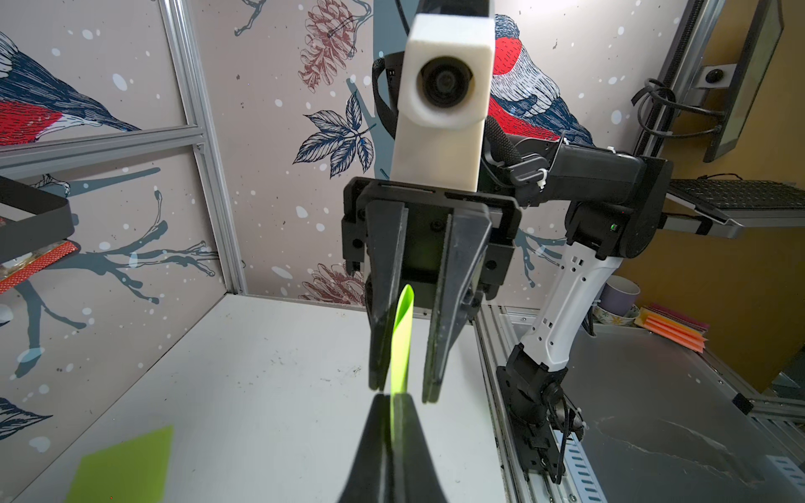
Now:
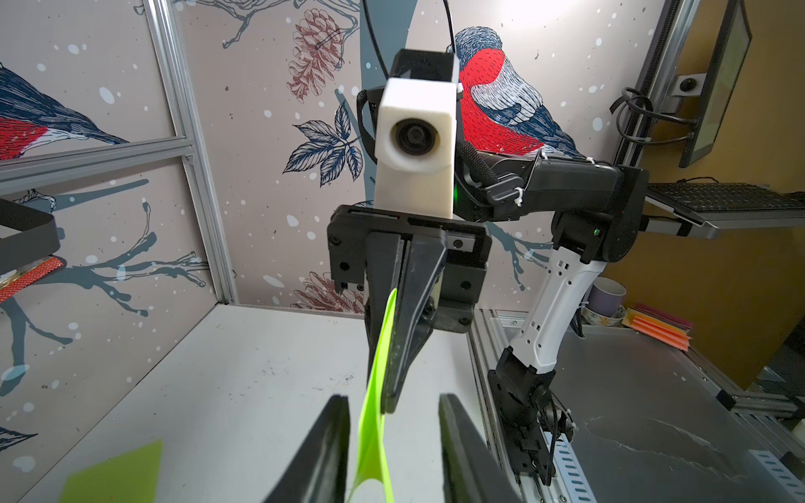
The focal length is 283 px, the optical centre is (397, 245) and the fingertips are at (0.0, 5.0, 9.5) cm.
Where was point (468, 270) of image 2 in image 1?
[495, 248]
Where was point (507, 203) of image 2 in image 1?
[530, 185]
